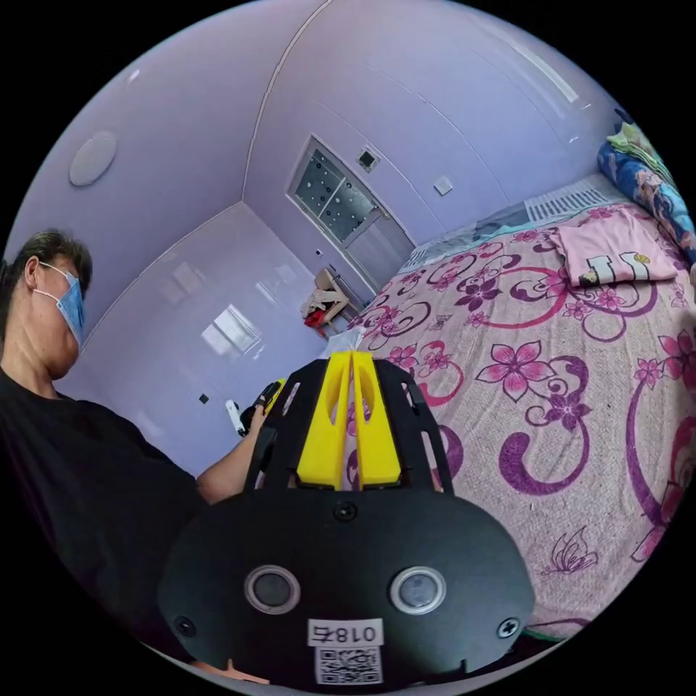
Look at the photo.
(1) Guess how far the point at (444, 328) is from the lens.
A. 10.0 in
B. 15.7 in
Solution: B
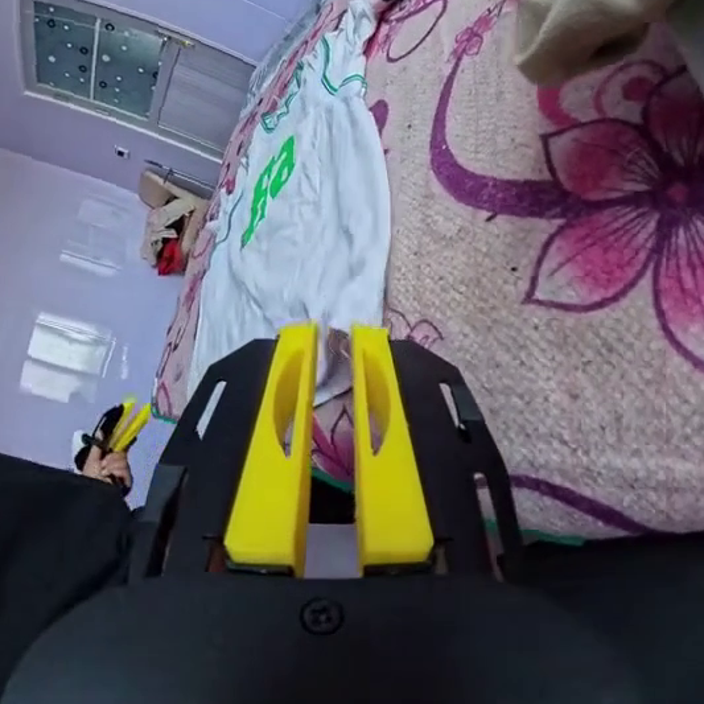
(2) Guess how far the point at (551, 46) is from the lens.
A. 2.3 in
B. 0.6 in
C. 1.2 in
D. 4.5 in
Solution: A
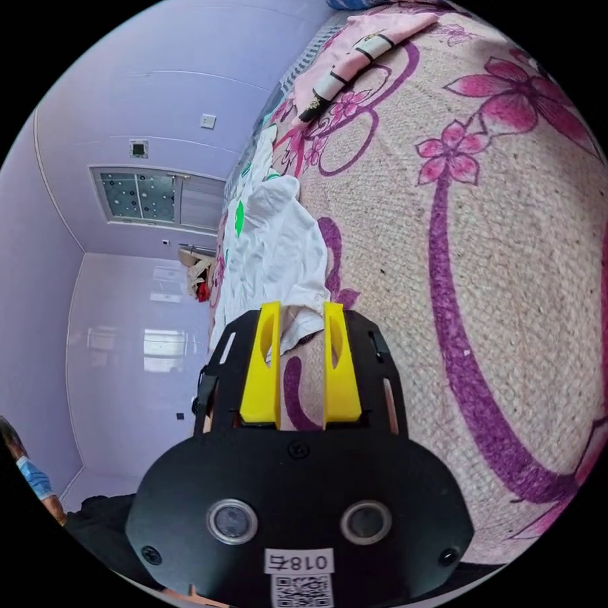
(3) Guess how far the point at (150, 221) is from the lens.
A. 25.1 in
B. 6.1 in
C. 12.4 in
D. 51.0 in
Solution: D
